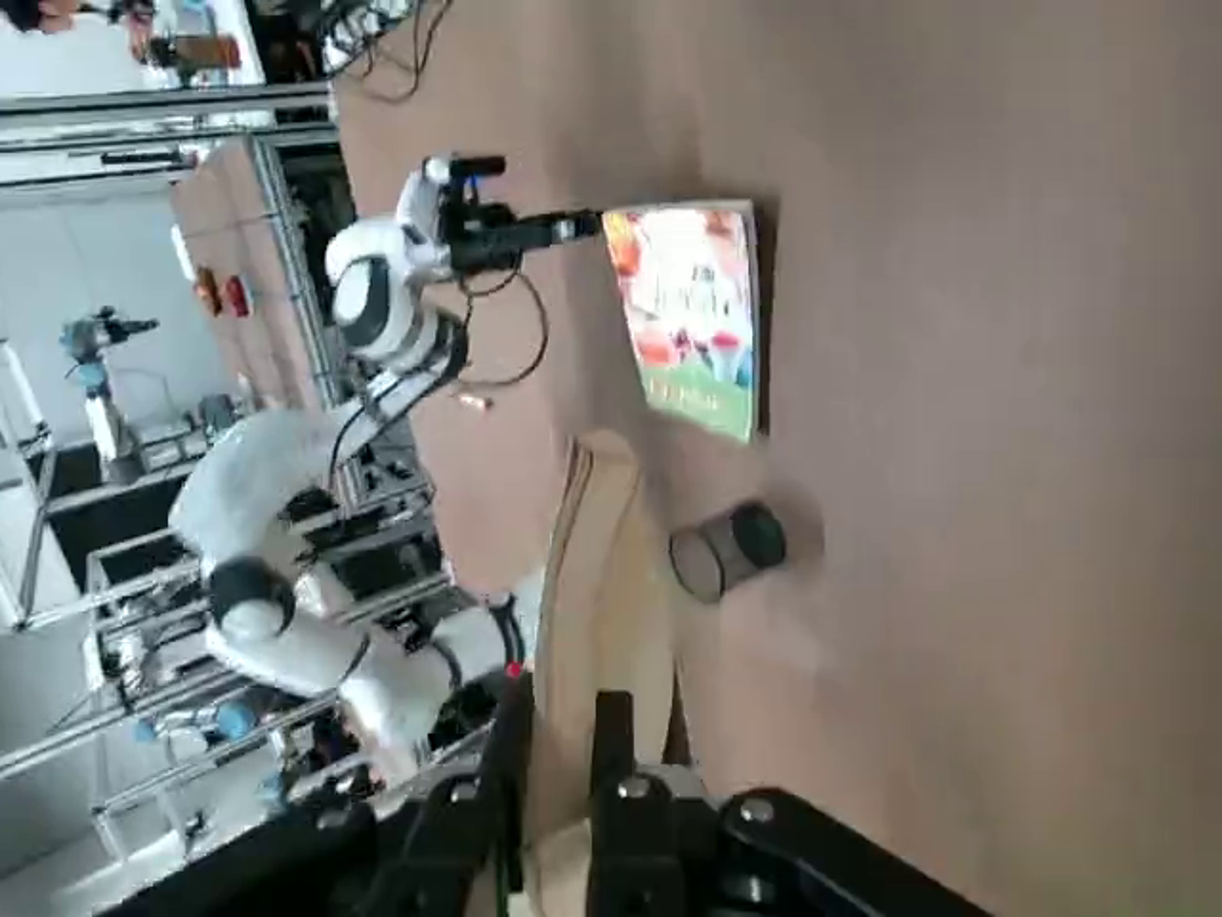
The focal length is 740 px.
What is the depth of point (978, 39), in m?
0.49
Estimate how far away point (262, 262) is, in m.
2.44
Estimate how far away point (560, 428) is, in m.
1.17
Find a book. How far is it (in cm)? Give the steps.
Position in the image: (684, 262)
Edge pixels: (678, 202), (690, 420)
Size in the image = √((690 − 678)² + (420 − 202)²) = 218 px
Real size ≈ 24.3 cm
Distance from the camera = focal length × real size / size in the image = 740 × 24.3 / 218 = 82.5 cm
